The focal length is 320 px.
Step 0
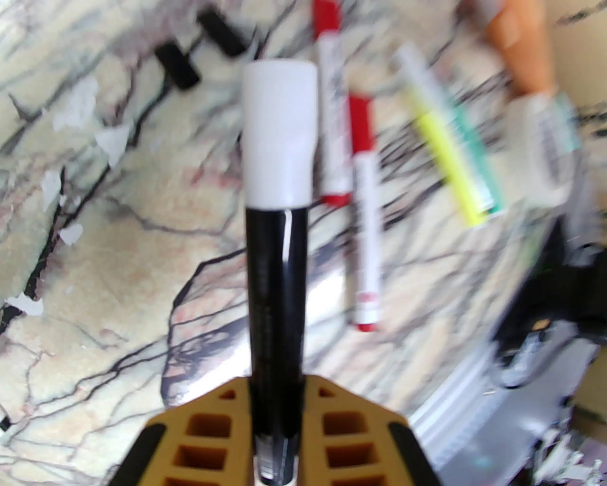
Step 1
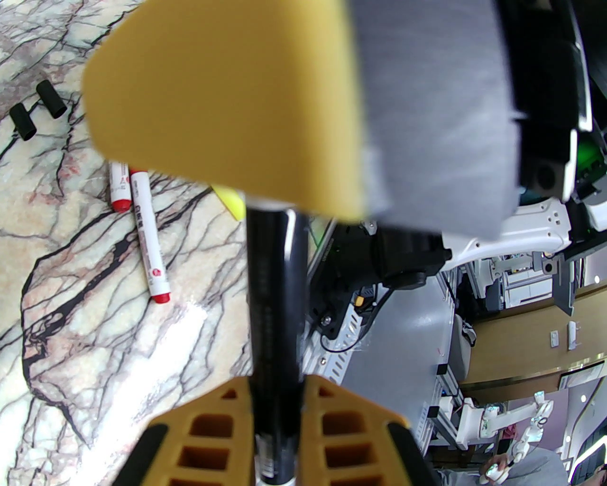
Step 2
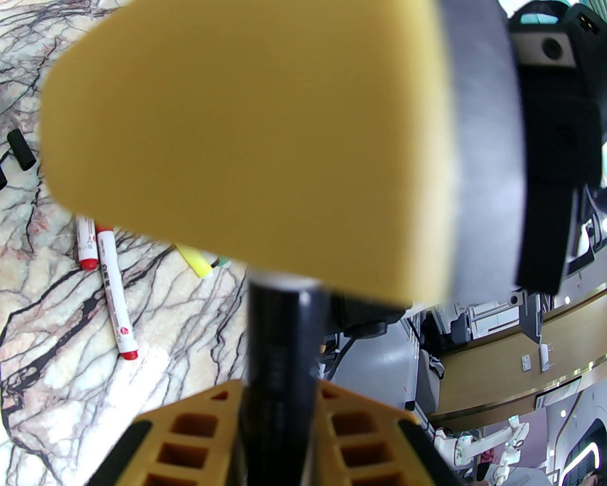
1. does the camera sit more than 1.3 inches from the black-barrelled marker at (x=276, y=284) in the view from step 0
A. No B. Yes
B
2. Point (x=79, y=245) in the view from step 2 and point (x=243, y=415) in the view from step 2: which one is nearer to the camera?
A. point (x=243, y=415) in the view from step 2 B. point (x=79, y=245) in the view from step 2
A
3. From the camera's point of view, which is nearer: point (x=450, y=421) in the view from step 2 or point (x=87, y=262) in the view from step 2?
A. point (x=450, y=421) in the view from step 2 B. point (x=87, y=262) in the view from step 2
B
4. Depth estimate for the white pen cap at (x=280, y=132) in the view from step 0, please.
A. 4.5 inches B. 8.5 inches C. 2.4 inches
C
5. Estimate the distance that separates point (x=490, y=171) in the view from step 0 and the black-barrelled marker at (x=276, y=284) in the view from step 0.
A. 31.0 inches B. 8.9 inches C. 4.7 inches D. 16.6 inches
B
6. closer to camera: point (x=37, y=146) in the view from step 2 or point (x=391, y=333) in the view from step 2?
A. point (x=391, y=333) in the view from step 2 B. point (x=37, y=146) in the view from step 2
B
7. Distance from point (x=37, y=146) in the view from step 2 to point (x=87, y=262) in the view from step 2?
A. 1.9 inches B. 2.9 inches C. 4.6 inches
C
